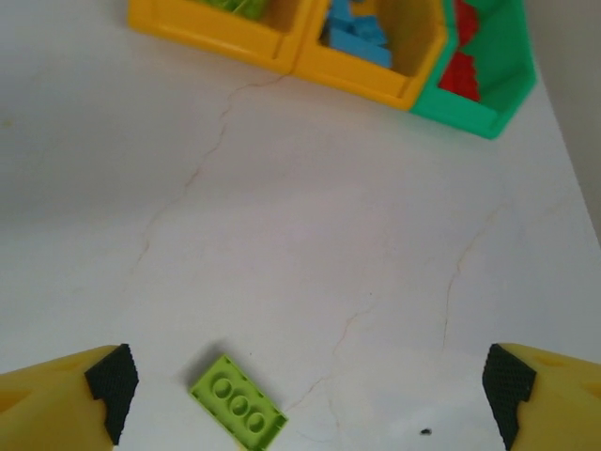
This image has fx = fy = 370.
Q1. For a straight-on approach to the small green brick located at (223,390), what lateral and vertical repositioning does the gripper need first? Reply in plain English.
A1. About 5.2 centimeters left and 12.6 centimeters down.

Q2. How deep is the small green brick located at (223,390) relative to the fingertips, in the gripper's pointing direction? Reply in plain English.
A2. About 9.7 centimeters.

